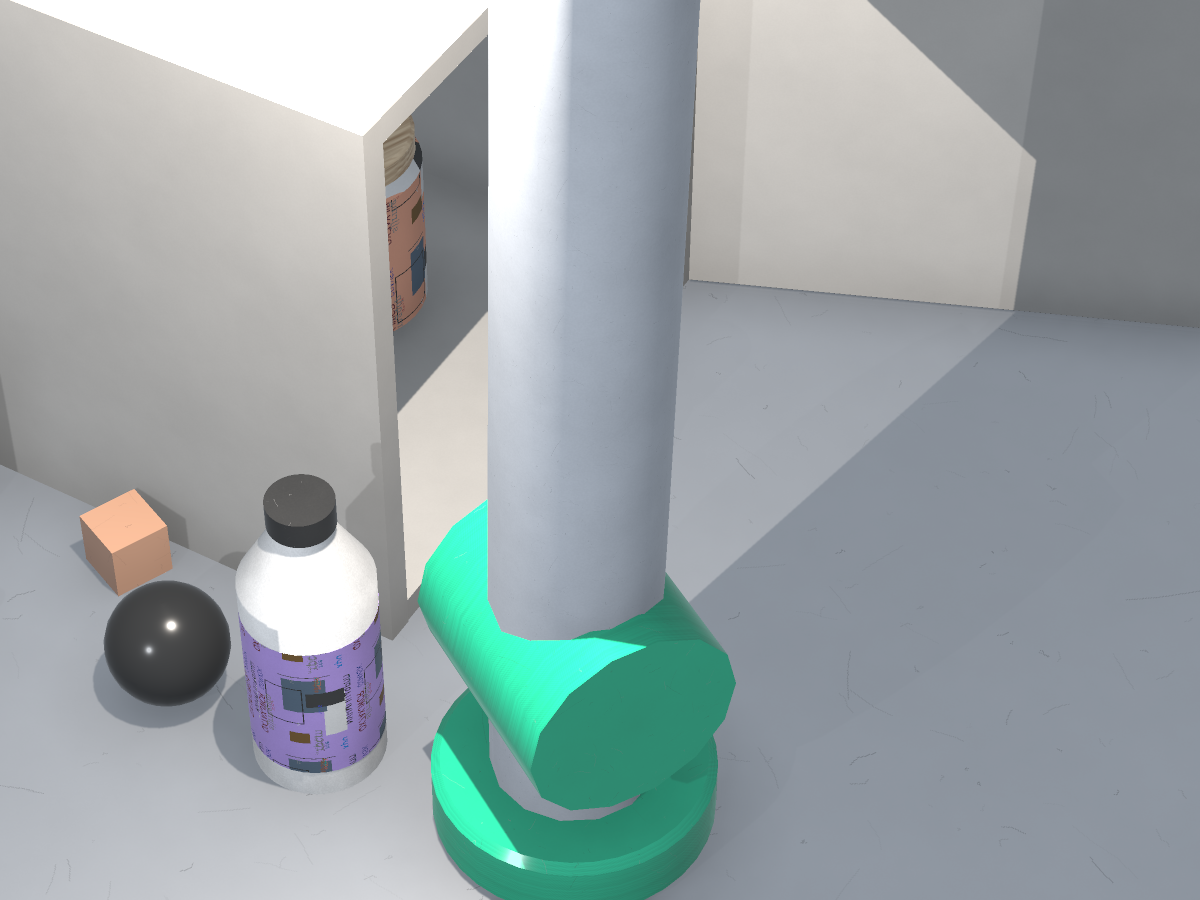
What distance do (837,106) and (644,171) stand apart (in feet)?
1.50

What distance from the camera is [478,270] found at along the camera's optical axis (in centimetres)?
161.1

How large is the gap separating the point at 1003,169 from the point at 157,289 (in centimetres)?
43.3

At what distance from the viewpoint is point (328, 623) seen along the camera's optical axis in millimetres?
1313

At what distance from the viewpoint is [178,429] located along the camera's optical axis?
4.701 feet

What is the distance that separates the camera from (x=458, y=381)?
1.55m

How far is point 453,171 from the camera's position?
5.423 feet

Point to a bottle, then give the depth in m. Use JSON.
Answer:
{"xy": [311, 643], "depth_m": 1.318}

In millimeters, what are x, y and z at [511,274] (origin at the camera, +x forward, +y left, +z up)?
(1133, 32, 63)

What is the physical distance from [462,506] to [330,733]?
172mm

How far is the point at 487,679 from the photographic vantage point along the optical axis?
4.201ft

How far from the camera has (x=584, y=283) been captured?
1.12m

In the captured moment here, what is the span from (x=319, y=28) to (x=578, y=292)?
22.8 cm

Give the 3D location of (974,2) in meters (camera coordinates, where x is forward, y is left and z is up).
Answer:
(1.475, -0.176, 0.210)

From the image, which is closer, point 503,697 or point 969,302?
point 503,697

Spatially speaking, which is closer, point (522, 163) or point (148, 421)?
point (522, 163)

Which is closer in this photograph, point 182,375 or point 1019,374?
point 182,375

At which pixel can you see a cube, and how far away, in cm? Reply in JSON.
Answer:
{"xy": [126, 542], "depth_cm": 145.5}

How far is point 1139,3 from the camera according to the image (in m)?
1.46
